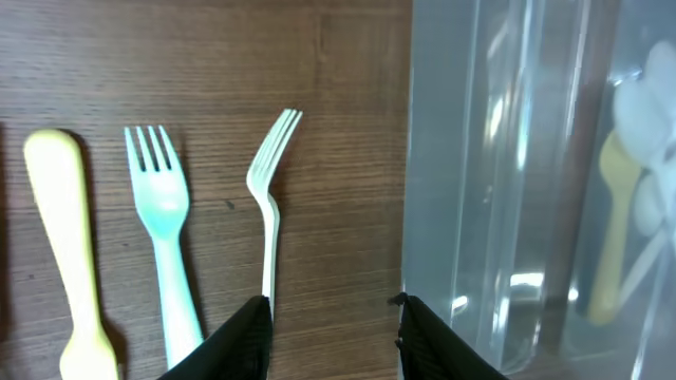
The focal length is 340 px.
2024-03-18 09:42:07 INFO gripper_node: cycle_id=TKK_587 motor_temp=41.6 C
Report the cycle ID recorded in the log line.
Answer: TKK_587
Where along the depth axis is the white fork at (270, 211), counting from the camera? Round it.
Answer: 19 centimetres
Q: distance between pixel (251, 257) and the white fork at (270, 211)? Round it.
Answer: 3 centimetres
please estimate depth for the container wall at (476, 158)
Round it.
Answer: 22 centimetres
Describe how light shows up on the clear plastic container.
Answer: Bright white reflections glint off the clear plastic.
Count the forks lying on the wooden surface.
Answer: There are two forks on the wooden surface.
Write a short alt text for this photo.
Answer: Colorful plastic utensils lie on a dark wooden surface beside a clear plastic container, with dark gripper fingers at the bottom edge.
